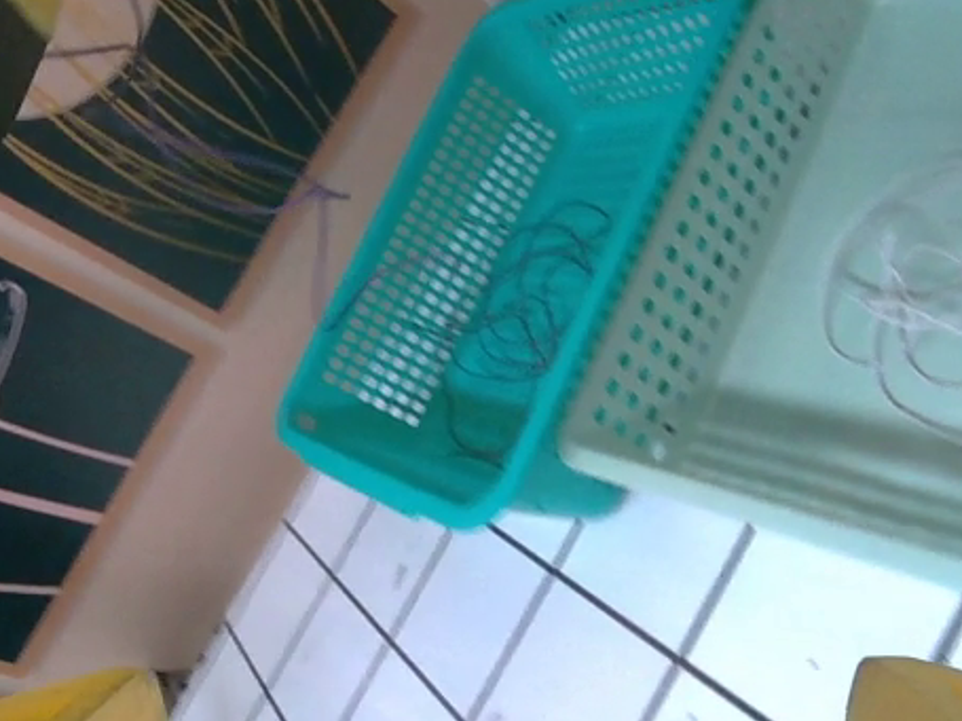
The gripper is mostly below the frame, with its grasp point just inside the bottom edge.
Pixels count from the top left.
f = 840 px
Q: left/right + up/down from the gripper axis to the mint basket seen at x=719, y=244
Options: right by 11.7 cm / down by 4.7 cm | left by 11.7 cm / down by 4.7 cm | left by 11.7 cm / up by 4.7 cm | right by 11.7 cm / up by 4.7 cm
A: right by 11.7 cm / down by 4.7 cm
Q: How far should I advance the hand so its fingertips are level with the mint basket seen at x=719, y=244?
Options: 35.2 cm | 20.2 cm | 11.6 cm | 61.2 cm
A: 35.2 cm
